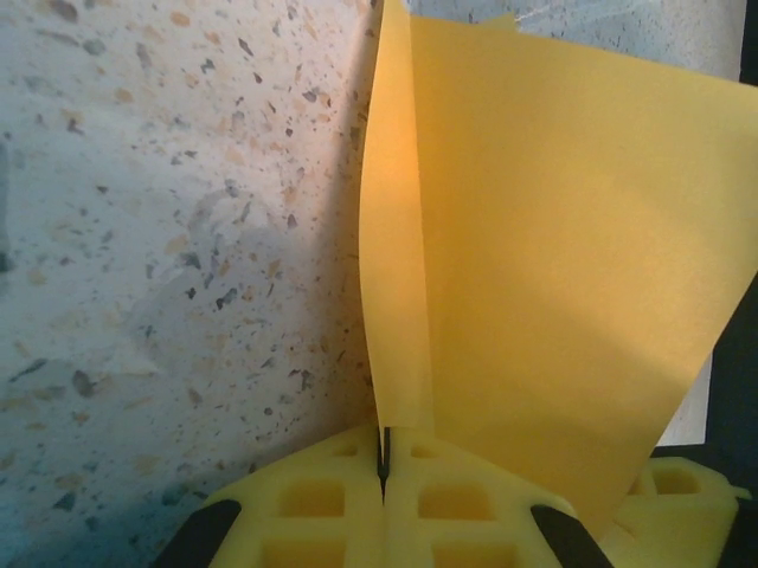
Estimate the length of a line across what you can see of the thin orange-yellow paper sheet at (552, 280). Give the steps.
Physical span ~ 7.9 cm
Endpoints: (360, 233), (725, 323)
Span in the image = sqrt((725 - 360)**2 + (323 - 233)**2) = 376 px
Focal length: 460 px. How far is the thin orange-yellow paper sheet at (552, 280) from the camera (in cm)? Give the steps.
Distance from the camera = focal length * physical span / span in the image = 460 * 7.9 / 376 = 9.7 cm
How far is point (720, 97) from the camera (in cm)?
8.9
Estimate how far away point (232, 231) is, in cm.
7.2
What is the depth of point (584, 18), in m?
0.170
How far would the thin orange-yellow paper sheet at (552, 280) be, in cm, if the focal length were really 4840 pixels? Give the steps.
Distance from the camera = focal length * physical span / span in the image = 4840 * 7.9 / 376 = 101.7 cm
